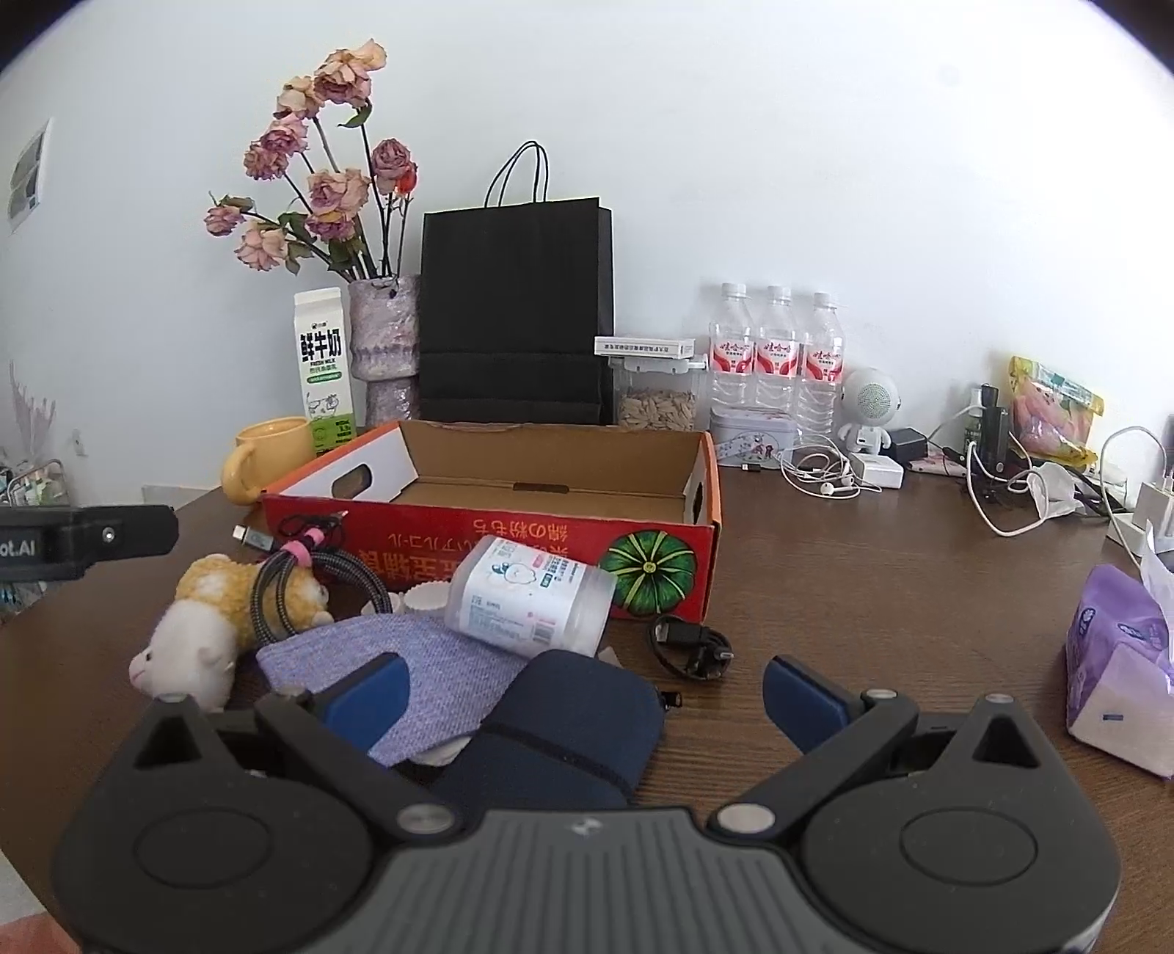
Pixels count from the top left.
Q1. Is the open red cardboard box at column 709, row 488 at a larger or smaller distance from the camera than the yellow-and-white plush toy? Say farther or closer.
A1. farther

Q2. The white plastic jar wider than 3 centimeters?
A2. yes

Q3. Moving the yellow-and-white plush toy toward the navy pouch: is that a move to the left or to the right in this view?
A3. right

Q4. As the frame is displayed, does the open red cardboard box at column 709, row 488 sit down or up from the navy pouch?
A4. up

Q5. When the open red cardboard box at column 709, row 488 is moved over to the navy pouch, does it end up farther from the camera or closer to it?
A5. closer

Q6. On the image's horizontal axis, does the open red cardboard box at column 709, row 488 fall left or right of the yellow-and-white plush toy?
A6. right

